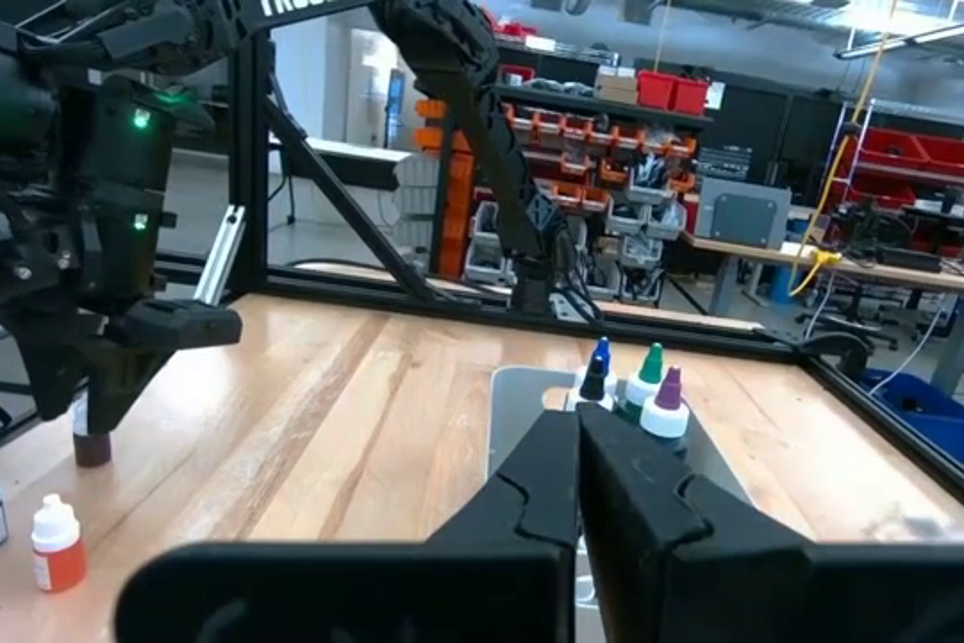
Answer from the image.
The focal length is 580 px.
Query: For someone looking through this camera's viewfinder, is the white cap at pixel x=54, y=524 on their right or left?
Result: left
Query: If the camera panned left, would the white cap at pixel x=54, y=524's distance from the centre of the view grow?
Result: no
